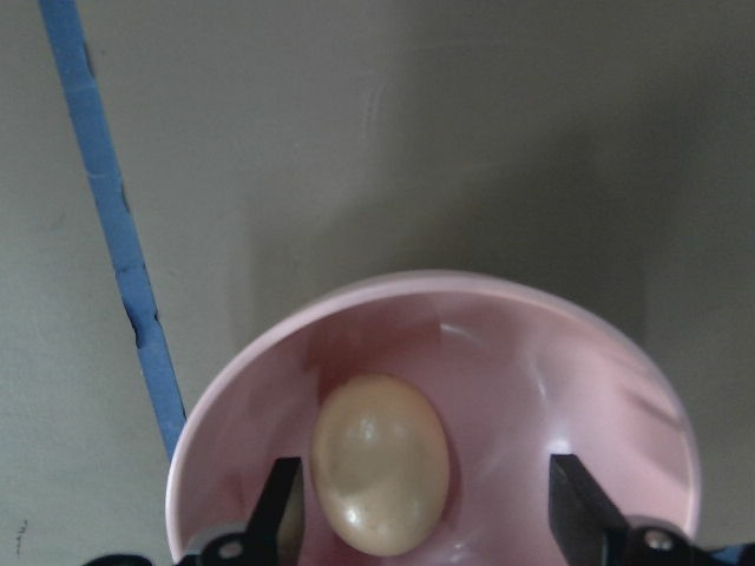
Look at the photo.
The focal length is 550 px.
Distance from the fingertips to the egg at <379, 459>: 1.5 cm.
